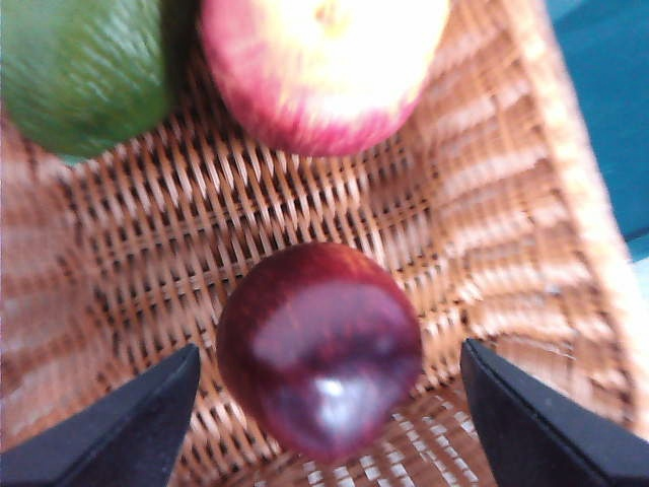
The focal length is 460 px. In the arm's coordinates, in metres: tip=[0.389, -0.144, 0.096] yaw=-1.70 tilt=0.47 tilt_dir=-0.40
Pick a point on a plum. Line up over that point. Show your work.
Plum: at (319, 348)
Going straight down, the gripper lands at: (335, 354)
Error right in the image ≈ -0.004 m
Error up in the image ≈ 0.002 m
Image right, in the arm's axes = (cos(yaw), sin(yaw)) = (cos(-1.70), sin(-1.70)) = (-0.129, -0.992)
Image up, in the arm's axes = (-sin(yaw), cos(yaw)) = (0.992, -0.129)
Move = error right × image right + error up × image up = -0.004 × (-0.129, -0.992) + 0.002 × (0.992, -0.129) = (0.003, 0.004) m
Target = tip + move = (0.389, -0.144) + (0.003, 0.004) = (0.392, -0.140) m
Length of the move = √(0.003² + 0.004²) = 0.005 m
Lined up already (within 0.02 m)? 0.005 < 0.02, so yes
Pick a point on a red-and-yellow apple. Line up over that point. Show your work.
Red-and-yellow apple: at (319, 66)
Going straight down, the gripper lands at: (335, 354)
Error right in the image ≈ -0.005 m
Error up in the image ≈ 0.075 m
Image right, in the arm's axes = (cos(yaw), sin(yaw)) = (cos(-1.70), sin(-1.70)) = (-0.129, -0.992)
Image up, in the arm's axes = (-sin(yaw), cos(yaw)) = (0.992, -0.129)
Move = error right × image right + error up × image up = -0.005 × (-0.129, -0.992) + 0.075 × (0.992, -0.129) = (0.075, -0.005) m
Target = tip + move = (0.389, -0.144) + (0.075, -0.005) = (0.464, -0.149) m
Length of the move = √(0.075² + (-0.005)²) = 0.075 m
Lined up already (within 0.02 m)? 0.075 ≥ 0.02, so no
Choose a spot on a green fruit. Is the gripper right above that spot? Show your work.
Green fruit: at (82, 71)
Going straight down, the gripper lands at: (335, 354)
Error right in the image ≈ -0.068 m
Error up in the image ≈ 0.077 m
Image right, in the arm's axes = (cos(yaw), sin(yaw)) = (cos(-1.70), sin(-1.70)) = (-0.129, -0.992)
Image up, in the arm's axes = (-sin(yaw), cos(yaw)) = (0.992, -0.129)
Move = error right × image right + error up × image up = -0.068 × (-0.129, -0.992) + 0.077 × (0.992, -0.129) = (0.085, 0.058) m
Target = tip + move = (0.389, -0.144) + (0.085, 0.058) = (0.474, -0.086) m
Length of the move = √(0.085² + 0.058²) = 0.103 m
Lined up (within 0.02 m)? 0.103 ≥ 0.02, so no
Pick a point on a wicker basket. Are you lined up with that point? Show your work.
Wicker basket: at (487, 194)
Going straight down, the gripper lands at: (335, 354)
Error right in the image ≈ 0.059 m
Error up in the image ≈ 0.051 m
Image right, in the arm's axes = (cos(yaw), sin(yaw)) = (cos(-1.70), sin(-1.70)) = (-0.129, -0.992)
Image up, in the arm's axes = (-sin(yaw), cos(yaw)) = (0.992, -0.129)
Move = error right × image right + error up × image up = 0.059 × (-0.129, -0.992) + 0.051 × (0.992, -0.129) = (0.043, -0.065) m
Target = tip + move = (0.389, -0.144) + (0.043, -0.065) = (0.432, -0.209) m
Length of the move = √(0.043² + (-0.065)²) = 0.078 m
Lined up (within 0.02 m)? 0.078 ≥ 0.02, so no
